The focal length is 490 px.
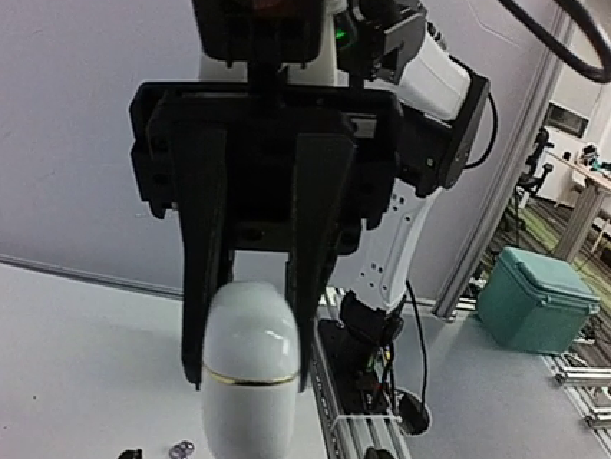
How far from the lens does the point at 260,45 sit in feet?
0.434

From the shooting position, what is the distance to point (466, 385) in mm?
784

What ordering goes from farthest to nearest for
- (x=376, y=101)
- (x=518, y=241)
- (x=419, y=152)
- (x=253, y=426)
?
(x=518, y=241) > (x=419, y=152) > (x=376, y=101) > (x=253, y=426)

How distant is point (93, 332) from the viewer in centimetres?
64.1

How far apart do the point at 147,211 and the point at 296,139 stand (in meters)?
0.636

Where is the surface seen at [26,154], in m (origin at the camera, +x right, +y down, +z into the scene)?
(-0.429, -0.117, 0.660)

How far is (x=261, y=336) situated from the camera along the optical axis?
10.5 centimetres

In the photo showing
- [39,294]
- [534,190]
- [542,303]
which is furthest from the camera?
[534,190]

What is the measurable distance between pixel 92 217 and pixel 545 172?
182.11 inches

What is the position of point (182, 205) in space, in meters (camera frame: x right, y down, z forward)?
(-0.038, -0.007, 0.148)

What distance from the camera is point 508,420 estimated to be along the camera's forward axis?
724mm

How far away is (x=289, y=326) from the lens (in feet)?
0.365

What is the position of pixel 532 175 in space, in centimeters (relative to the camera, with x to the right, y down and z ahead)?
(220.6, -50.7, 436.2)

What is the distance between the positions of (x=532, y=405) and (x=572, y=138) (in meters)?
5.936

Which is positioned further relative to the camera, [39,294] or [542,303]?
[542,303]

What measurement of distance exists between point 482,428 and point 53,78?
2.749ft

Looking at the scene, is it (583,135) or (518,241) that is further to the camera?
(583,135)

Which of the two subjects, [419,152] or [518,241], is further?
[518,241]

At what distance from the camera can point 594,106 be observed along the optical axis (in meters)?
5.556

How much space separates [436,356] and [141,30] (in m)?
0.718

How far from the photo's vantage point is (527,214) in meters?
4.703

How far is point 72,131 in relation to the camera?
2.169 ft

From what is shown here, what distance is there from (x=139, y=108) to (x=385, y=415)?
0.610 metres
